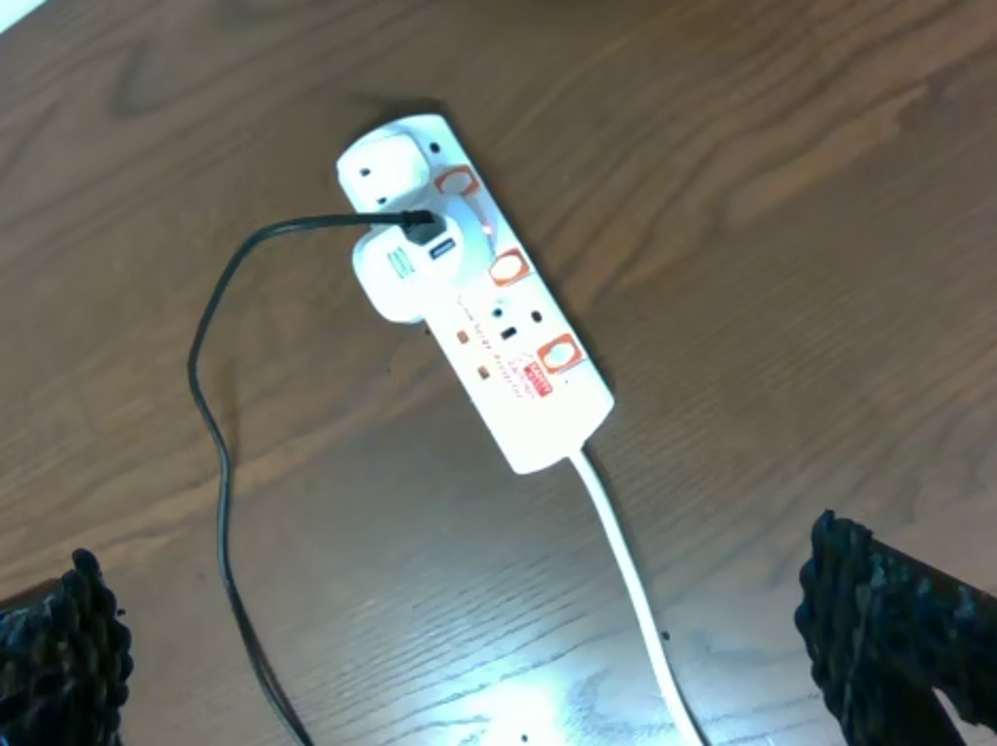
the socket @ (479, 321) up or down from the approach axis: Down.
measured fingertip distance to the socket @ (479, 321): 28.2 cm.
